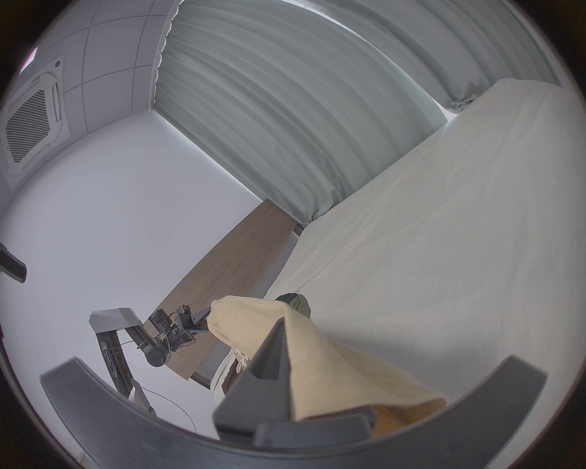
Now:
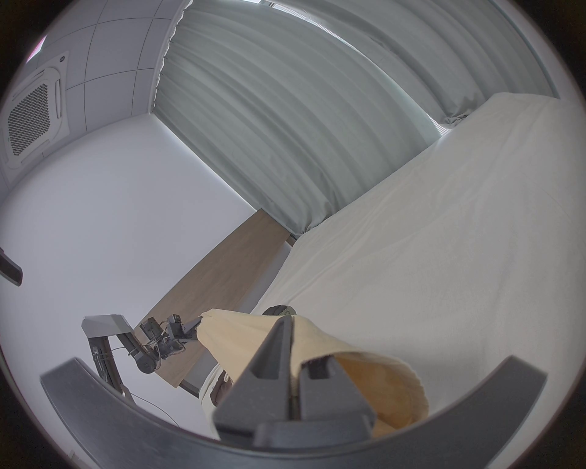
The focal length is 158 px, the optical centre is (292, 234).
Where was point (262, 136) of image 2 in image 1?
[265, 125]
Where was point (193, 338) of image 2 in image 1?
[203, 328]
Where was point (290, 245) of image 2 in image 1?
[297, 234]
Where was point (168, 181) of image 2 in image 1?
[173, 175]
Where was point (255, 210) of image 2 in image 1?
[260, 200]
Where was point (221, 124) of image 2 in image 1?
[223, 116]
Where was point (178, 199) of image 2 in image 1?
[183, 192]
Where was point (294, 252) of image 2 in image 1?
[301, 242]
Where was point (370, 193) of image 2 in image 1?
[377, 179]
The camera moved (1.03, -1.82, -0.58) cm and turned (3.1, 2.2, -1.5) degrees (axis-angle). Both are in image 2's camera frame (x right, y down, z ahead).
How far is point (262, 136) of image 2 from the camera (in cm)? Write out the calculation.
In image 1: (265, 125)
Lens distortion: too large to triangulate
Depth ≈ 110.3 cm
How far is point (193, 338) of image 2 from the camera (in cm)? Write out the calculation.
In image 1: (203, 328)
Lens distortion: too large to triangulate
Depth ≈ 37.0 cm
